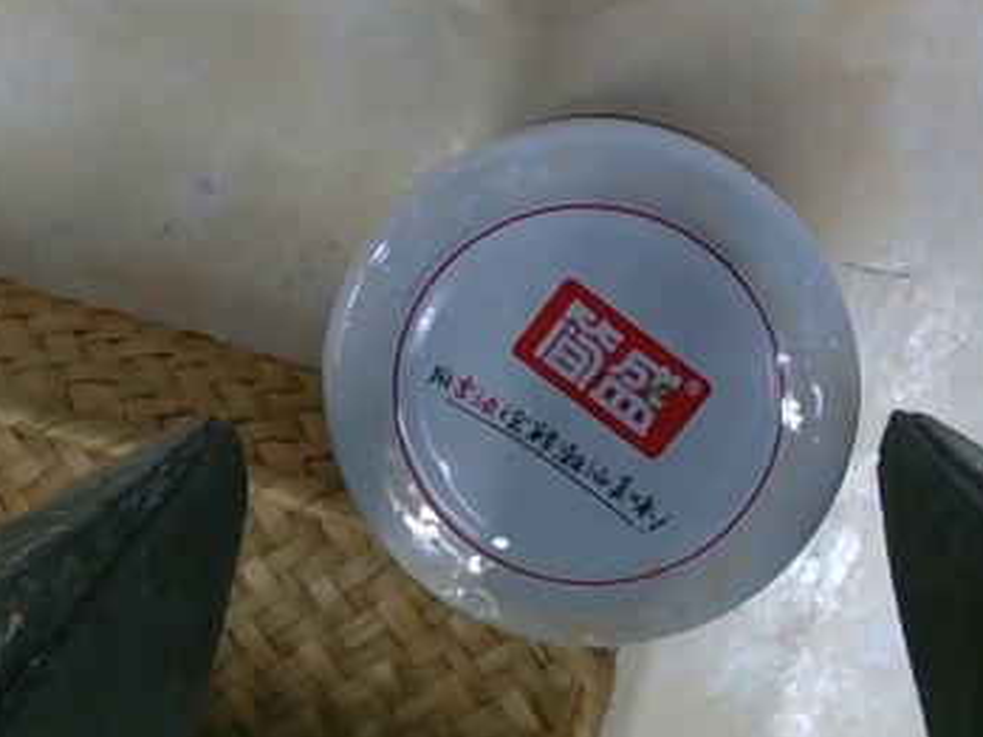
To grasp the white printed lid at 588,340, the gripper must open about 6 centimeters.
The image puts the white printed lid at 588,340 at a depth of 14 centimeters.
